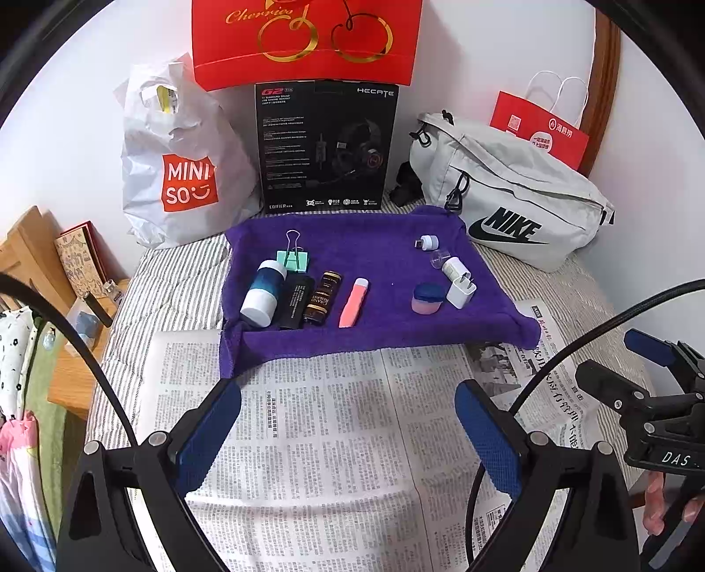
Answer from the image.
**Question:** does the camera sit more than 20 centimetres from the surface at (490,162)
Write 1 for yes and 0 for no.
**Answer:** 1

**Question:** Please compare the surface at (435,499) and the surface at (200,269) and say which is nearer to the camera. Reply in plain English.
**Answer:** The closer one is the surface at (435,499).

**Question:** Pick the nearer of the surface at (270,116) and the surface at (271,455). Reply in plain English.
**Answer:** The surface at (271,455) is closer.

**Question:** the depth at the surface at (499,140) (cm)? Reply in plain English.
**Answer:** Depth: 31.7 centimetres.

